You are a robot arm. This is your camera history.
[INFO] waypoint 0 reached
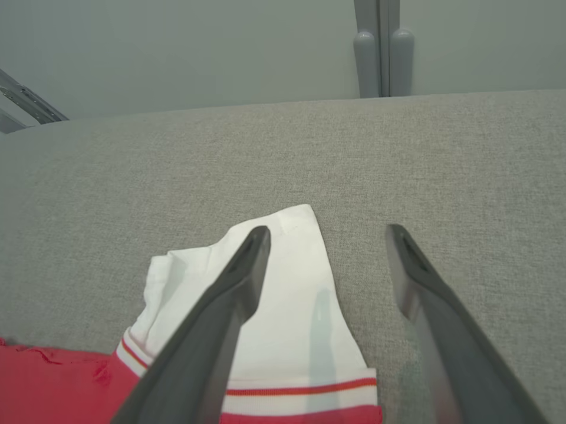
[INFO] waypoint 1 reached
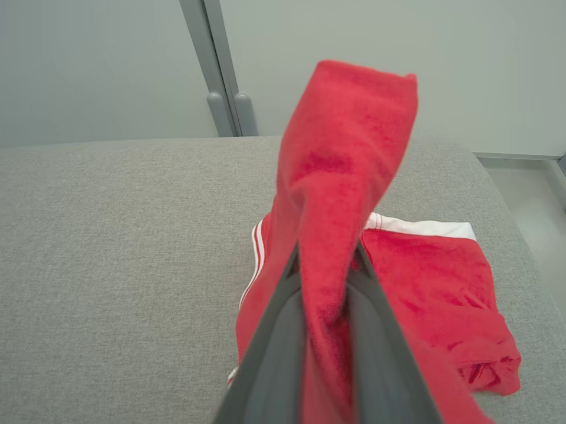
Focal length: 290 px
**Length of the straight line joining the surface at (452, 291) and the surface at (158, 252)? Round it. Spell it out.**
Thirty centimetres

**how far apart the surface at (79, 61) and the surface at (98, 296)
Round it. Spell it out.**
Sixty-one centimetres

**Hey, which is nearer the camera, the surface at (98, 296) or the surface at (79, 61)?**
The surface at (98, 296)

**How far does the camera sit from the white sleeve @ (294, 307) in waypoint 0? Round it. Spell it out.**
Eighteen centimetres

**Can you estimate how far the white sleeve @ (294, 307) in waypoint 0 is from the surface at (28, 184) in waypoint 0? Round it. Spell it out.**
Thirty-five centimetres

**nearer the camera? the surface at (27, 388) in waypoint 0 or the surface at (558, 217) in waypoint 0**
The surface at (558, 217) in waypoint 0

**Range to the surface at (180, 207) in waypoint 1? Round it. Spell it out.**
Thirty-seven centimetres

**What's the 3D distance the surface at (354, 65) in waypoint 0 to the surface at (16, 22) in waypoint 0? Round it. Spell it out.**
Seventy-five centimetres

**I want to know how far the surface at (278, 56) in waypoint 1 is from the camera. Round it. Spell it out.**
Sixty-four centimetres

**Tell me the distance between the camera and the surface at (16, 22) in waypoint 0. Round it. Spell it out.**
Sixty-seven centimetres

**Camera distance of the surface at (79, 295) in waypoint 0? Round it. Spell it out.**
Twenty-four centimetres

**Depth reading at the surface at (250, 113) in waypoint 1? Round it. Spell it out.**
Seventy-seven centimetres

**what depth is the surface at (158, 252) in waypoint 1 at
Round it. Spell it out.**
Thirty-three centimetres

